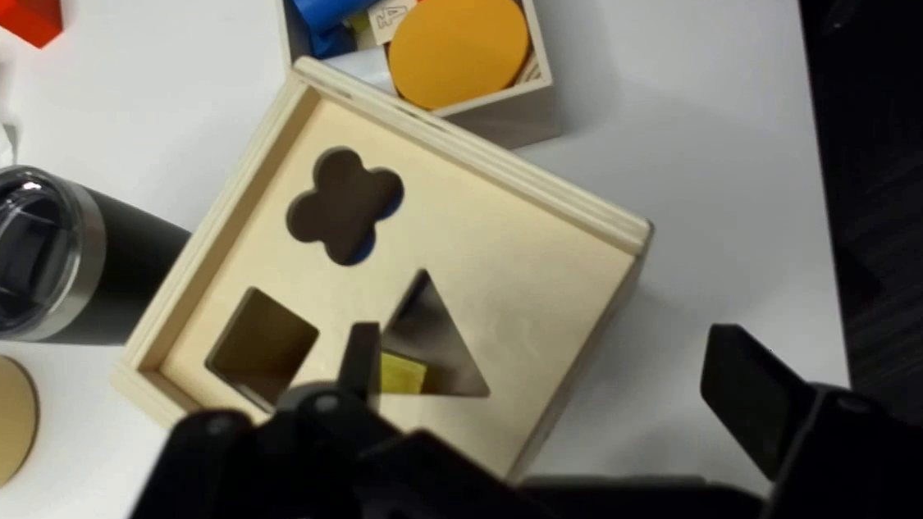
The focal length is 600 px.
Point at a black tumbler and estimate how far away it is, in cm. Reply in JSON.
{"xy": [134, 262], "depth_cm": 25.8}
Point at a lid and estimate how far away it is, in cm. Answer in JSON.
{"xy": [532, 266], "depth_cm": 19.0}
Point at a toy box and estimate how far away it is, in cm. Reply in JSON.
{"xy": [471, 157], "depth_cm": 19.6}
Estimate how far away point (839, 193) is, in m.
0.932
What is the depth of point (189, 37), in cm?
41.4
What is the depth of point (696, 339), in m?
0.294
